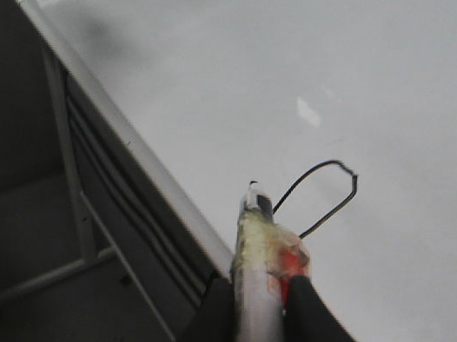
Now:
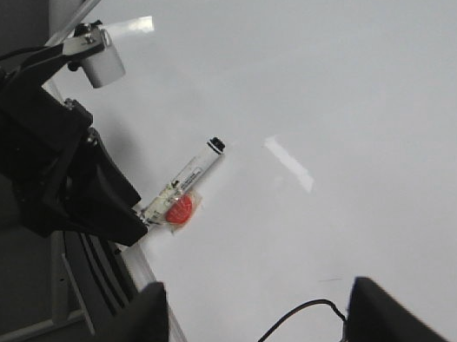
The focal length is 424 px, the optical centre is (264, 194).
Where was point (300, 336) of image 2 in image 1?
[312, 197]
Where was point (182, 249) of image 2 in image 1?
[190, 139]
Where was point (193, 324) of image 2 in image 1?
[209, 206]
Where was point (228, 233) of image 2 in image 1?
[231, 116]
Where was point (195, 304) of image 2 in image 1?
[209, 188]
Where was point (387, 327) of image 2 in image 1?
on the gripper
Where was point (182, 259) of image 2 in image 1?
[191, 148]
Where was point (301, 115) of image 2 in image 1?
out of view
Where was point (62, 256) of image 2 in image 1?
[81, 194]
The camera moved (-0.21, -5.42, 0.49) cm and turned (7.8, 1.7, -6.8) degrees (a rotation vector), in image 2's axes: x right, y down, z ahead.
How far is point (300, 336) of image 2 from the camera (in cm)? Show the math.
In image 1: (312, 197)
Lens distortion: small
With the camera's turn undone = (312, 197) rotated by (-7.8, -1.7, 6.8) degrees = (296, 260)
Disparity in y = 260 - 336 = -76 px
Pixels from centre = 260 - 194 = 66 px
Depth = (focal length * move down - pixels from centre * move ahead) / disparity = (424 * (-5.42) - 66 * 0.49) / (-76) = (-2298.08 - 32.34) / (-76) = -2330.42 / (-76) = 30.7 cm
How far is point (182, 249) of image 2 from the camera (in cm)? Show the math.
In image 1: (190, 139)
Lens distortion: small
With the camera's turn undone = (190, 139) rotated by (-7.8, -1.7, 6.8) degrees = (181, 188)
Disparity in y = 188 - 249 = -61 px
Pixels from centre = 188 - 194 = -6 px
Depth = (focal length * move down - pixels from centre * move ahead) / disparity = (424 * (-5.42) - (-6) * 0.49) / (-61) = (-2298.08 - (-2.94)) / (-61) = -2295.14 / (-61) = 37.6 cm
